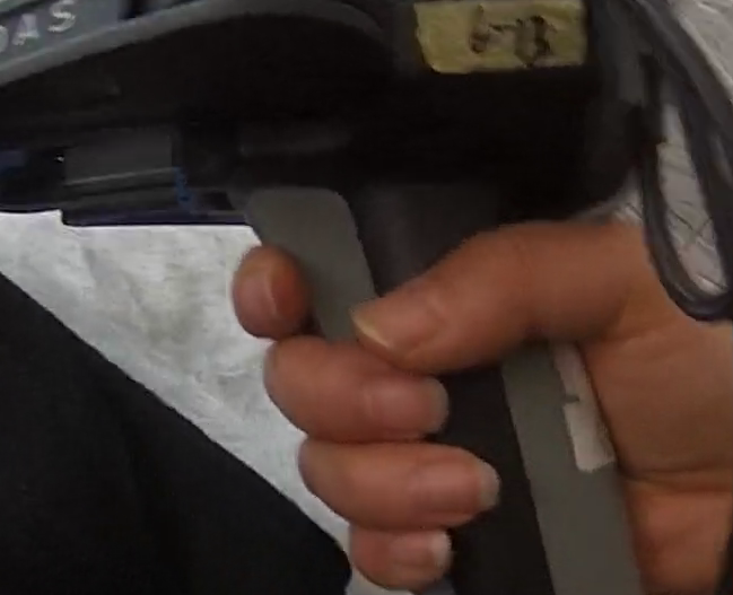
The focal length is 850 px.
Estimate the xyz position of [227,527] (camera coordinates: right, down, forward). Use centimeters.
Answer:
(-2.9, 4.8, 17.2)

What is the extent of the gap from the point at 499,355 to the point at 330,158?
42 mm

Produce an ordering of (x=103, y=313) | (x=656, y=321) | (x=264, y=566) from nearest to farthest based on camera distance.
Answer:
(x=656, y=321), (x=264, y=566), (x=103, y=313)

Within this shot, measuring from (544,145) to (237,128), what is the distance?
5.1 cm

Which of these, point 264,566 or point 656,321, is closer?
point 656,321

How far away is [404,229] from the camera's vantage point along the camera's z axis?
5.68 inches

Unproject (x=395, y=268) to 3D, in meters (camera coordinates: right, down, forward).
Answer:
(0.005, -0.005, 0.145)

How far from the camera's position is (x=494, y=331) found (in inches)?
5.34

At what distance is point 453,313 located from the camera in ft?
0.441

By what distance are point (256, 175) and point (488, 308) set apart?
4.4 centimetres

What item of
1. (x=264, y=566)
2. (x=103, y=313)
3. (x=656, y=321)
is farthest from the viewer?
(x=103, y=313)

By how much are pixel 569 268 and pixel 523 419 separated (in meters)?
0.027

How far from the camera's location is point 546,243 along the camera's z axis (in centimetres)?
13.9

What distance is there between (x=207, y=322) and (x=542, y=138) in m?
0.188

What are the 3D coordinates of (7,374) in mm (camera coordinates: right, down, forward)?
(-86, 17, 188)

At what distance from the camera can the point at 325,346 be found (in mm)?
151

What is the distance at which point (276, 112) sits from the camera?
13.1 cm

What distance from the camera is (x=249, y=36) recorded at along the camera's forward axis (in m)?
0.113

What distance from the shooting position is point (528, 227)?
0.465 ft

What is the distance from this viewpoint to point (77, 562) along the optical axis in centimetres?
16.5

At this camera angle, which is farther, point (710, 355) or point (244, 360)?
point (244, 360)

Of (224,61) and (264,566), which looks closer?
(224,61)
